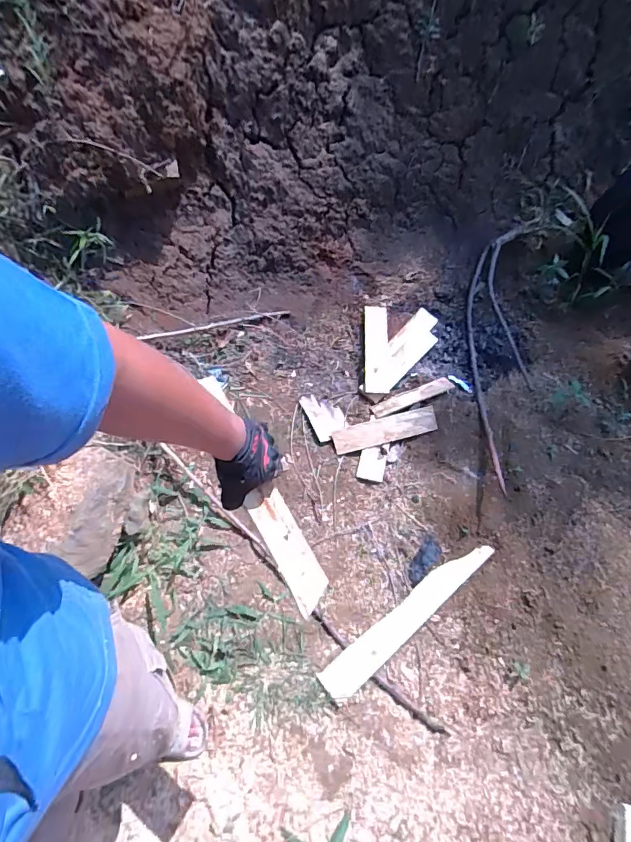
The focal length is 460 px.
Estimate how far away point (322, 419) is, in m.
1.691
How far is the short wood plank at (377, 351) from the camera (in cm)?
183.8
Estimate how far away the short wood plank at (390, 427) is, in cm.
166.5
